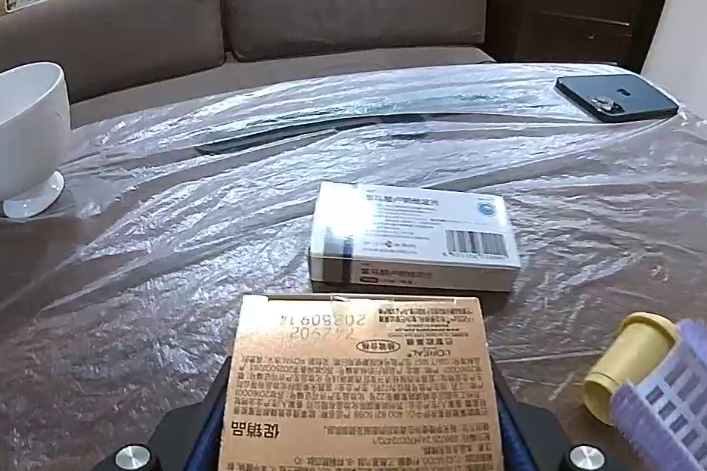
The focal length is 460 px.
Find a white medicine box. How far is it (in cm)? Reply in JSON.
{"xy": [414, 238], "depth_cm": 22.3}
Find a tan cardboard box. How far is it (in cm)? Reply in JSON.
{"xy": [365, 416], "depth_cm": 9.2}
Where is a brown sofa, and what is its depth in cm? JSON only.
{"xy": [225, 15], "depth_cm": 137.9}
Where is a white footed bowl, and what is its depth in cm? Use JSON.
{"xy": [10, 136], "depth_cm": 19.3}
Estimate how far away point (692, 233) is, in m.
0.269
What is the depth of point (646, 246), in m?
0.256
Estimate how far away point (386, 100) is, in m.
0.350
